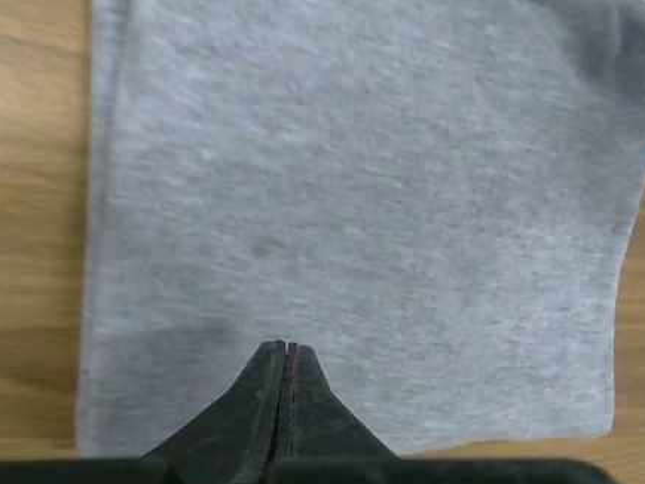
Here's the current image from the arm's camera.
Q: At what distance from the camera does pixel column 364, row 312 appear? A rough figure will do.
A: ~20 centimetres.
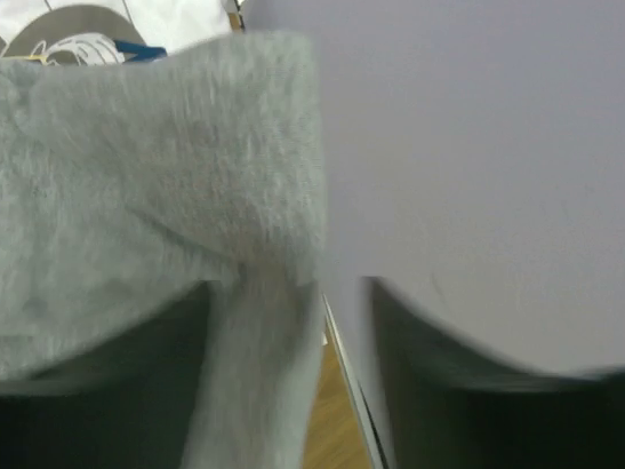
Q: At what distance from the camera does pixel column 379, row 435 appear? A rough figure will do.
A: ~39 centimetres.
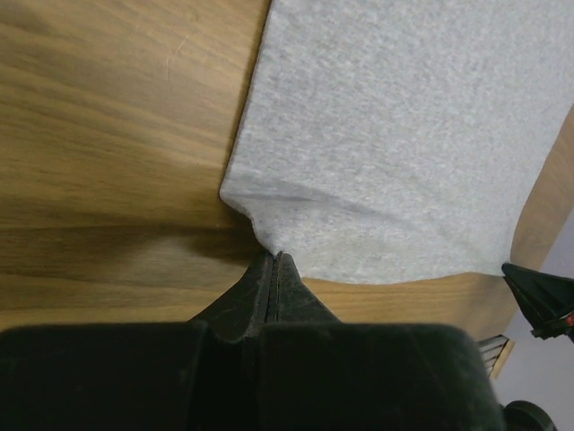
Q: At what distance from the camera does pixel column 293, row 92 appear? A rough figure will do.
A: ~16 centimetres.
